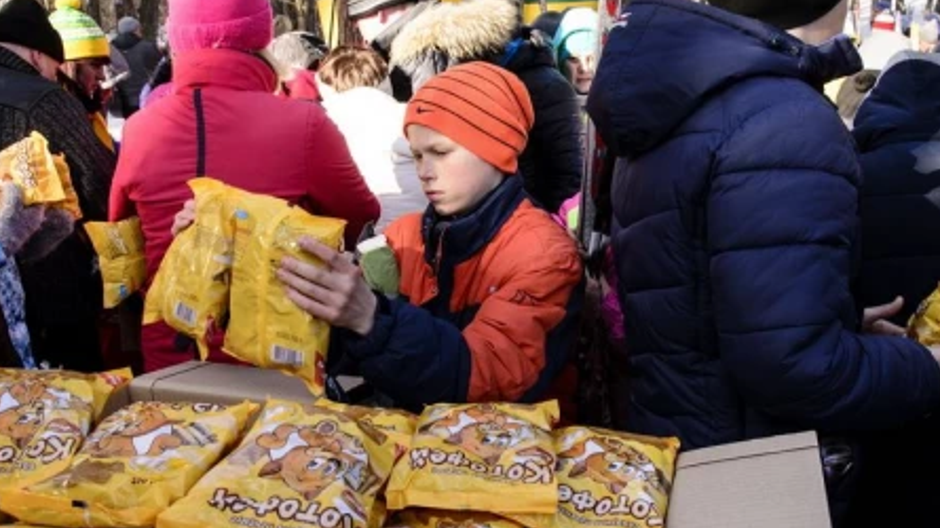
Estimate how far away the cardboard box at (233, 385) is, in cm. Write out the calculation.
Endpoints: (128, 386), (310, 391)
Physical span ≈ 34.6 cm
Span in pixels = √((310 - 128)² + (391 - 386)²) = 182 px
Focal length ≈ 940 px
Distance = focal length · physical span / span in pixels = 940 · 34.6 / 182 = 178.7 cm
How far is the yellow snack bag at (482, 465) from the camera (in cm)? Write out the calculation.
Endpoints: (385, 491), (558, 489)
Physical span ≈ 26.1 cm
Span in pixels = √((558 - 385)² + (491 - 489)²) = 173 px
Distance = focal length · physical span / span in pixels = 940 · 26.1 / 173 = 141.8 cm
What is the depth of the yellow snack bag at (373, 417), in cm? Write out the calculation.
Endpoints: (321, 398), (403, 454)
Physical span ≈ 16.9 cm
Span in pixels = √((403 - 321)² + (454 - 398)²) = 99 px
Distance = focal length · physical span / span in pixels = 940 · 16.9 / 99 = 160.5 cm
